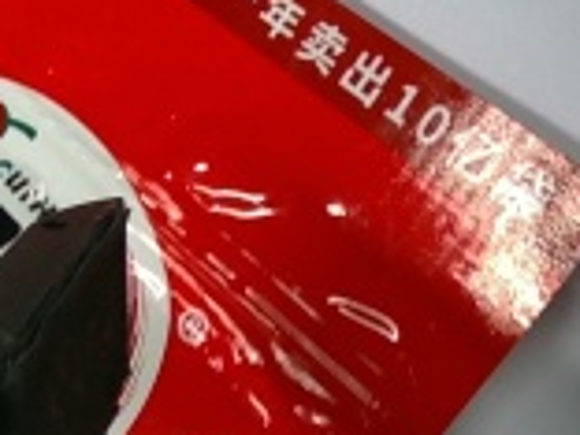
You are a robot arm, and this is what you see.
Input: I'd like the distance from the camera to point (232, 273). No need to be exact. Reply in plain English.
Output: Roughly 13 centimetres from the viewpoint.
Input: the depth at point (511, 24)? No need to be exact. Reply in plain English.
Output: It's 13 centimetres away.
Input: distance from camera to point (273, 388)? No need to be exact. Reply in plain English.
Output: Around 12 centimetres.
